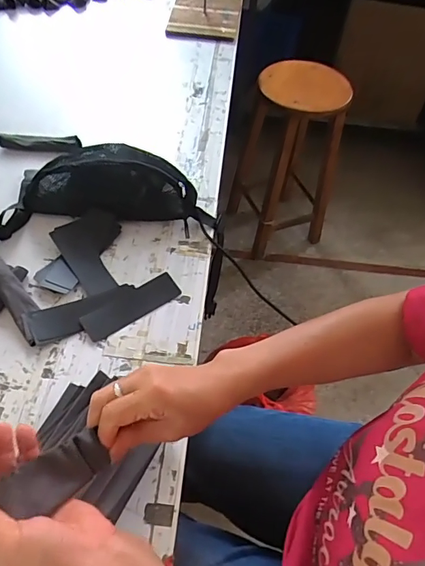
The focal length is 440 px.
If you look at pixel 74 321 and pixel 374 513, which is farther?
pixel 74 321

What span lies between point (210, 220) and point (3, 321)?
0.36 metres

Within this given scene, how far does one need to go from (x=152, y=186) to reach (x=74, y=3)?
31.55 inches

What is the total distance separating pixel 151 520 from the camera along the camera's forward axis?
496mm

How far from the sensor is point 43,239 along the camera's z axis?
28.52 inches

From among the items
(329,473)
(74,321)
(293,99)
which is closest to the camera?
(329,473)

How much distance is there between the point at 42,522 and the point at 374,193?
5.817ft

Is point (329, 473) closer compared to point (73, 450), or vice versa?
point (73, 450)

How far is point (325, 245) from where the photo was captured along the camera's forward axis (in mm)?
1742

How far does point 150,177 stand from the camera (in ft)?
2.40

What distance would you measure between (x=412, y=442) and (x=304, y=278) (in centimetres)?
139.4

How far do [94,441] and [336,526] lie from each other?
21.7 cm

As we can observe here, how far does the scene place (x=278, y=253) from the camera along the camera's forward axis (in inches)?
68.55

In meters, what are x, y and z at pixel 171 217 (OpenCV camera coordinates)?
(-0.071, -0.113, 0.765)

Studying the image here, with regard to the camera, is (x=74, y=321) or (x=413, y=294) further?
(x=74, y=321)

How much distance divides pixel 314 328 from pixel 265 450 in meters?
0.22

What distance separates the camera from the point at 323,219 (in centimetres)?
172.1

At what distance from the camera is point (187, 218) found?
29.94 inches

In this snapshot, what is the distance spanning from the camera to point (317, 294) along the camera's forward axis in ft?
5.43

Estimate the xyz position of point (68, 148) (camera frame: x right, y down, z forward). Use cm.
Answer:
(-27.6, -25.7, 85.1)

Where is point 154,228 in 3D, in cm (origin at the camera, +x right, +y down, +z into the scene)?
(-9.9, -9.4, 76.2)

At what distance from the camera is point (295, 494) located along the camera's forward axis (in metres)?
0.59

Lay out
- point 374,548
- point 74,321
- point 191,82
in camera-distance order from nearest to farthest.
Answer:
point 374,548 → point 74,321 → point 191,82
